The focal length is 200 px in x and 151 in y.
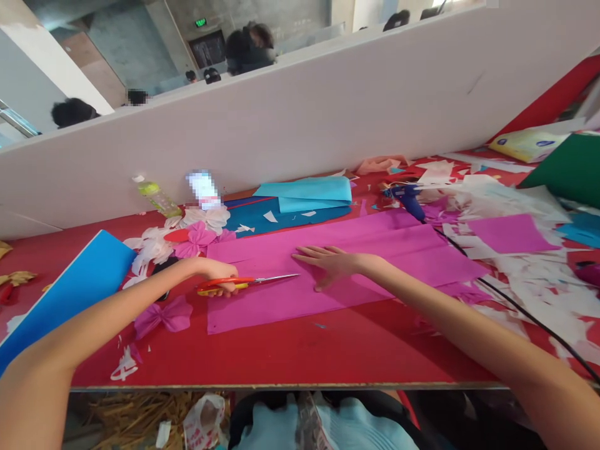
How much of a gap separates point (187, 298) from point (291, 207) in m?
0.409

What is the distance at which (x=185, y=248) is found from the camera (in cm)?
47.4

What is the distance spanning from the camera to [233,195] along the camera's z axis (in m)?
0.624

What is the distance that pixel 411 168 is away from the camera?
2.301 feet

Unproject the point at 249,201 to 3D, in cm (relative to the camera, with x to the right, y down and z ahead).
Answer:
(-16.0, -9.9, 60.2)

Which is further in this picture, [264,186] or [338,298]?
[264,186]

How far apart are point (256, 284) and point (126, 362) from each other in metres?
0.307

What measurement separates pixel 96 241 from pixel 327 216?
0.582 metres

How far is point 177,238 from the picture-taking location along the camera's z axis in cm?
49.5

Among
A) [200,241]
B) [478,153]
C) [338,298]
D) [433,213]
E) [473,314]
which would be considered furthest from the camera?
[478,153]

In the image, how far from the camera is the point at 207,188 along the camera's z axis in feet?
1.833

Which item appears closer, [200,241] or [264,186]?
[200,241]

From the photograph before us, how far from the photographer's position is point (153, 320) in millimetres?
343

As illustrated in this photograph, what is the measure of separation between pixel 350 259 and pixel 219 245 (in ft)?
1.068

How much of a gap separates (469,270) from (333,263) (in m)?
0.232

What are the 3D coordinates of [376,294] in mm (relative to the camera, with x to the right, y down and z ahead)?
(127, 162, 390)

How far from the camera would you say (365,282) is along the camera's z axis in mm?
408

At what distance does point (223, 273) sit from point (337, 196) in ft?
1.356

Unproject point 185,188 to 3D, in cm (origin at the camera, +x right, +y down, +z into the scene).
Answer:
(-37.4, -16.2, 58.1)

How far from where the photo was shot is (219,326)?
340 millimetres

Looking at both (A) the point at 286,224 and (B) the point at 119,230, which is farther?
(B) the point at 119,230

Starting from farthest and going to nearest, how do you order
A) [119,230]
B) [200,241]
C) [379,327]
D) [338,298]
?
[119,230]
[200,241]
[338,298]
[379,327]

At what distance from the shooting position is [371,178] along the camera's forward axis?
688mm
